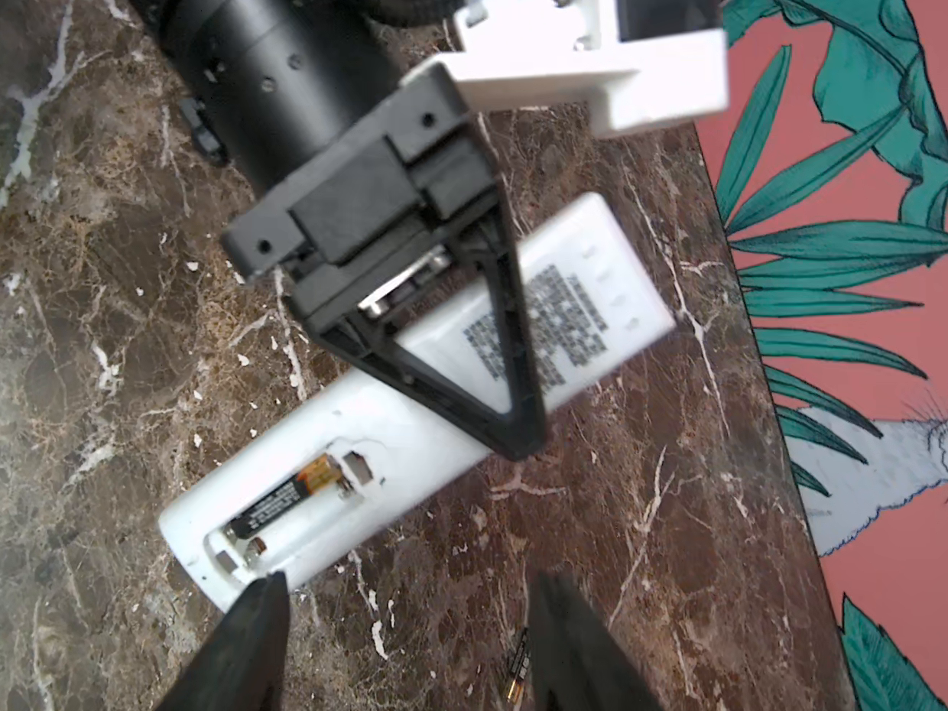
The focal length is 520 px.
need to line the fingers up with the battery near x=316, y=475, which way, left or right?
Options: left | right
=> left
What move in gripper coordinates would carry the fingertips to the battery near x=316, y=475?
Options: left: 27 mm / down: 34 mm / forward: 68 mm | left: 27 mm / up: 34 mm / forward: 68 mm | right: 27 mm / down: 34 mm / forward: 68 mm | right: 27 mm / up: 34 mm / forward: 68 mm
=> left: 27 mm / down: 34 mm / forward: 68 mm
